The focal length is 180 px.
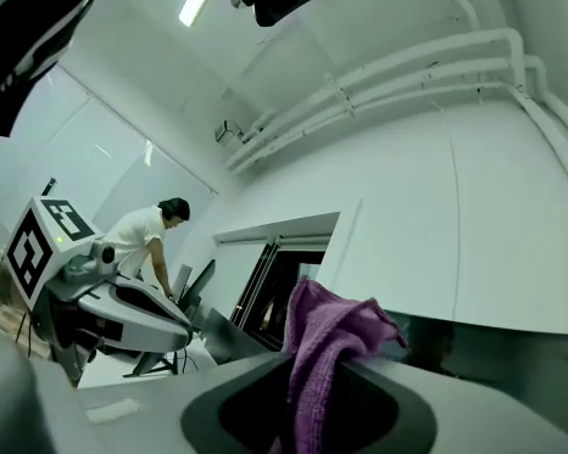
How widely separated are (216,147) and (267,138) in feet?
3.765

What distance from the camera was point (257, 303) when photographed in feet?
4.788

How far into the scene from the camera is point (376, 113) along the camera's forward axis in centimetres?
160.7

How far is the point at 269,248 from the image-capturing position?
1.686m

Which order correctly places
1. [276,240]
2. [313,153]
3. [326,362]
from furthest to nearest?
[313,153] → [276,240] → [326,362]

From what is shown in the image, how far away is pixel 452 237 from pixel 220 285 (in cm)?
200.6

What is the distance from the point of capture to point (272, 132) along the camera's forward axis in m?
2.053

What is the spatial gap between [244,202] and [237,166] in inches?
32.03

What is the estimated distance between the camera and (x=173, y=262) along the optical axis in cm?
240.6

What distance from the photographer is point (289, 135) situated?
199.0 cm

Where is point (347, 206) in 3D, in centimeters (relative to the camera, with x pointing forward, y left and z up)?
(99.0, -35.2, 12.2)

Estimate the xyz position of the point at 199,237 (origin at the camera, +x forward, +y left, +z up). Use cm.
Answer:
(264.3, 124.8, -13.7)

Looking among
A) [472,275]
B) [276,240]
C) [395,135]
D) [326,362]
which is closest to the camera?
[326,362]

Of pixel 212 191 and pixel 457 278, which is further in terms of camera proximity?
pixel 212 191

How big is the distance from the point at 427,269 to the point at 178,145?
128.30 inches

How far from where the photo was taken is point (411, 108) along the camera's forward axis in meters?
1.252

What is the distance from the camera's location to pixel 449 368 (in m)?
0.113

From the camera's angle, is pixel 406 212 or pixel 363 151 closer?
pixel 406 212

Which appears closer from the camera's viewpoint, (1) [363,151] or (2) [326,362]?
(2) [326,362]

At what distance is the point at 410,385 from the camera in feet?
0.154

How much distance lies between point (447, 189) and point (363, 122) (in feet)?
4.463

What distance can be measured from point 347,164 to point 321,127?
66.3cm

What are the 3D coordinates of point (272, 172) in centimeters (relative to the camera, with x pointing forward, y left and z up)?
(253.8, 16.5, 75.3)
